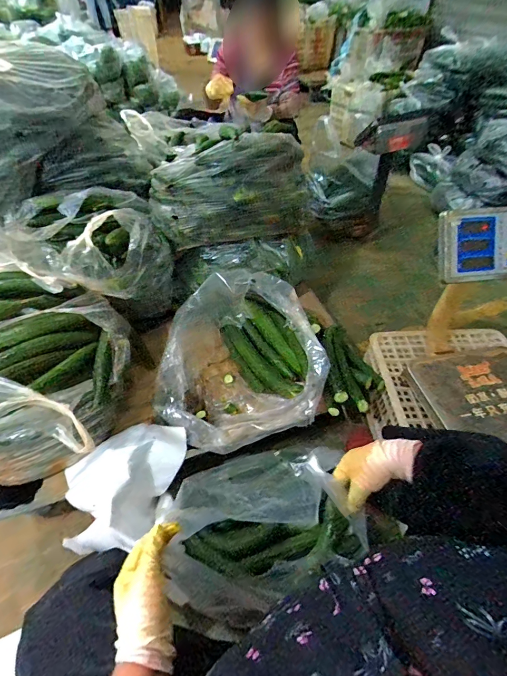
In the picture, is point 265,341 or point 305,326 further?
point 265,341

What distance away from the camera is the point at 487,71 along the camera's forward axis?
5.907 feet

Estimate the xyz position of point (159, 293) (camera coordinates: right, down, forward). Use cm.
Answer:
(-26.4, -12.5, 96.3)

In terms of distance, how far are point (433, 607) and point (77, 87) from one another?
4.087 feet

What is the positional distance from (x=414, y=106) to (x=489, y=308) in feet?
4.160

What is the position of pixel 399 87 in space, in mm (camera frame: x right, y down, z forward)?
(893, -1532, 2104)

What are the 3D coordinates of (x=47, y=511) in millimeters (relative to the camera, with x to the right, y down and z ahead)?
(-504, 426, 841)

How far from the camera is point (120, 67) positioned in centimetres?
219.4

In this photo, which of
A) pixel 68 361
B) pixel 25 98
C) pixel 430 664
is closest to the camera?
pixel 430 664

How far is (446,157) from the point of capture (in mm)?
1910

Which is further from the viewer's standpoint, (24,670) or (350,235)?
(350,235)

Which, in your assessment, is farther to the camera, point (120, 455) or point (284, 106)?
point (284, 106)

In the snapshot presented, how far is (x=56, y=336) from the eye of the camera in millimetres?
739

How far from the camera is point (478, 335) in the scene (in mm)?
1062

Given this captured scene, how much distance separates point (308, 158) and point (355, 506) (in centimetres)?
145.0

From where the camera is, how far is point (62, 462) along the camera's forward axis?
0.774 meters

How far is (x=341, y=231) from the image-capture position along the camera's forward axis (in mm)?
1504

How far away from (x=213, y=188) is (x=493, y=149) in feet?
4.661

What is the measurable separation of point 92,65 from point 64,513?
2.524 meters

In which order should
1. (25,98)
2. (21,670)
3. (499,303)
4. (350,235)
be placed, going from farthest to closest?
(499,303) → (350,235) → (25,98) → (21,670)

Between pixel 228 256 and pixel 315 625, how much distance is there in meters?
0.885

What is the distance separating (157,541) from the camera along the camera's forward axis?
423 mm

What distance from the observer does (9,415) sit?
0.592 metres
